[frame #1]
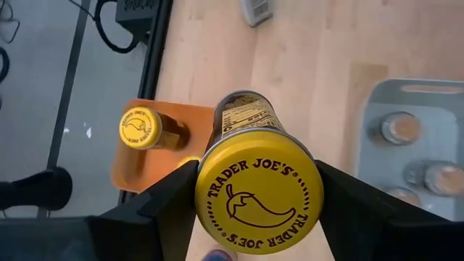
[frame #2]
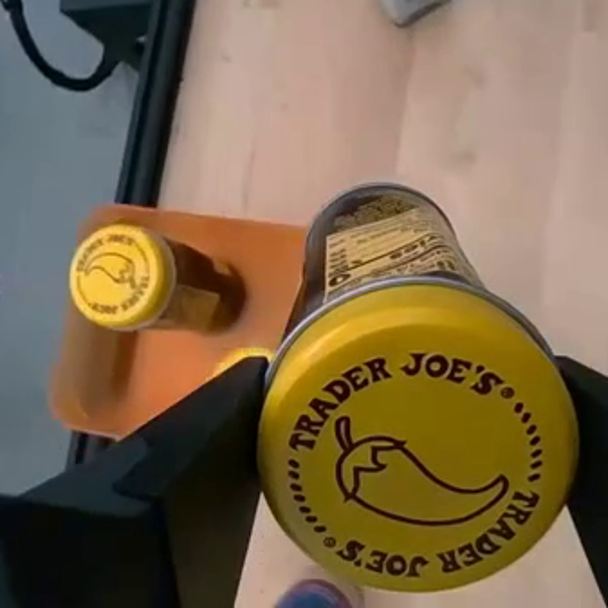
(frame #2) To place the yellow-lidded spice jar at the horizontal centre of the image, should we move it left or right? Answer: Right.
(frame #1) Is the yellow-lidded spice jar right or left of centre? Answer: Left.
